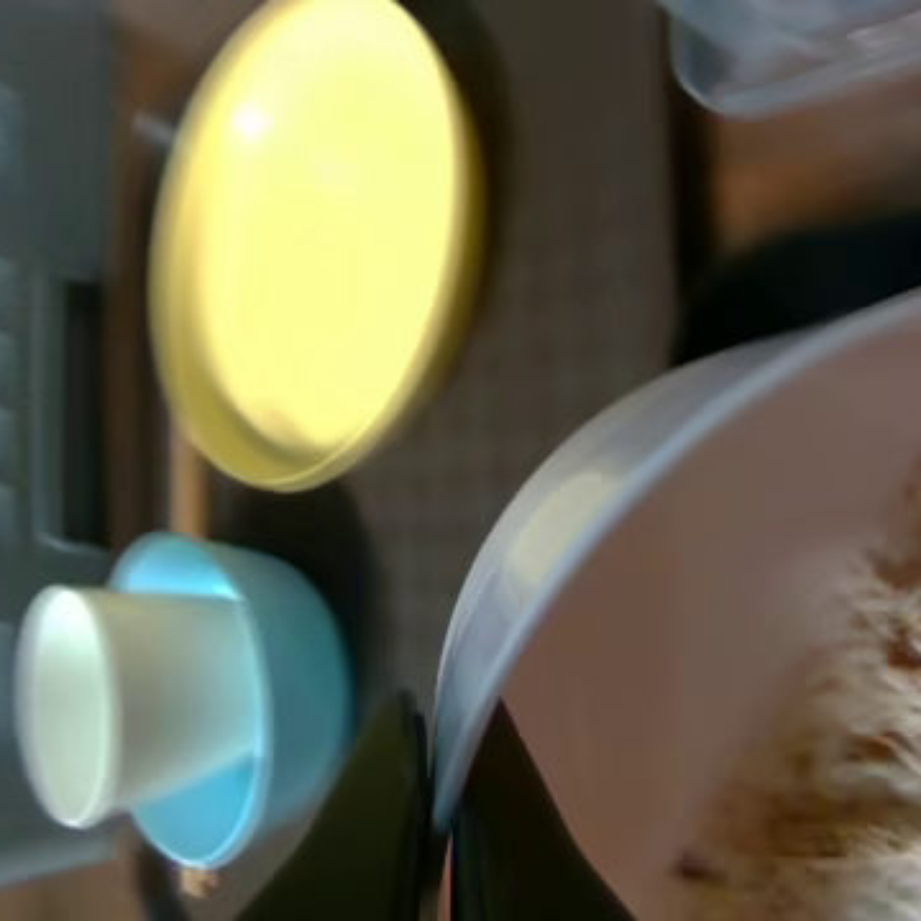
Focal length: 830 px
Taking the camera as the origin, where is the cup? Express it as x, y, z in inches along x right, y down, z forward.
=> (-3.6, 3.0, 10.1)
